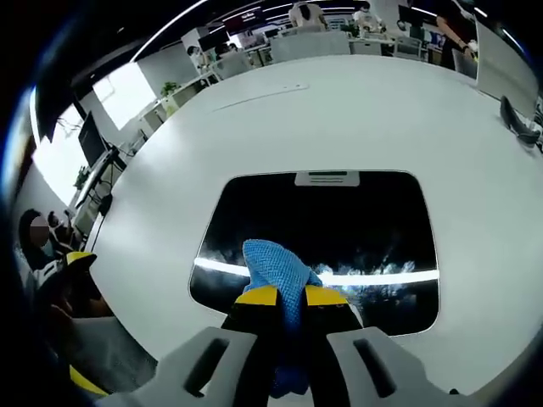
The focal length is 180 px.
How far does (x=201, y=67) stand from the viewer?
3.284 meters

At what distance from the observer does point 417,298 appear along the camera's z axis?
9.3cm

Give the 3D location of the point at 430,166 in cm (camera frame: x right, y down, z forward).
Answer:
(18.7, -4.9, 15.8)

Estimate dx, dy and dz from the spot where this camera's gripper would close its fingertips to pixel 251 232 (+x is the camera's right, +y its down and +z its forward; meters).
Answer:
(-0.039, -0.029, 0.047)

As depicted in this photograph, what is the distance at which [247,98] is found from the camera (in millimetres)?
452

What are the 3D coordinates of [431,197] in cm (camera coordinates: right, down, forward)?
(16.1, -1.0, 13.9)

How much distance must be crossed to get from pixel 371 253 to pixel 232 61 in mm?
2073

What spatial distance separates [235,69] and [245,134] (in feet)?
5.887

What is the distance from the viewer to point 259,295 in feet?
0.285

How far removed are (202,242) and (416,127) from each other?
1.148ft

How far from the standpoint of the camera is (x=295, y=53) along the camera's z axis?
0.771m

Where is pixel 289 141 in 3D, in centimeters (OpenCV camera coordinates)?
(1.5, -9.7, 25.5)

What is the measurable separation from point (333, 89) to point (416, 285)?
1.395ft

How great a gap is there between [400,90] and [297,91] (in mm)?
270

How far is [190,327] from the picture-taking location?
13.3 cm

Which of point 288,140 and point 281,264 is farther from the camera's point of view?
point 288,140

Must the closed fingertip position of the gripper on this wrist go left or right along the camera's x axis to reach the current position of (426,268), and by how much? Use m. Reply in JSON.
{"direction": "right", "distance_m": 0.108}

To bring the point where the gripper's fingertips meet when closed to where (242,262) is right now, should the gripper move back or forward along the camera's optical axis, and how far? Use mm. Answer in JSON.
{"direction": "forward", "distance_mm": 30}

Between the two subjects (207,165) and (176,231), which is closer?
(176,231)

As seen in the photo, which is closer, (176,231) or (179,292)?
(179,292)

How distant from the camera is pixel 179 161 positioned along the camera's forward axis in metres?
0.339

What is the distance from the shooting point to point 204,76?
2.999 meters

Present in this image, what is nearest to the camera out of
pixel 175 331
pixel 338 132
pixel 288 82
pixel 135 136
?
pixel 175 331

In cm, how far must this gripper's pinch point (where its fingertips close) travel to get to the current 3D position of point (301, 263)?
2.3

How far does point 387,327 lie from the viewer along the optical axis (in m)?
0.091

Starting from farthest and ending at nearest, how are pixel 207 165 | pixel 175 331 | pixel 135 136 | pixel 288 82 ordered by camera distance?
pixel 135 136, pixel 288 82, pixel 207 165, pixel 175 331

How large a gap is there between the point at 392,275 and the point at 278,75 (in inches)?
28.78
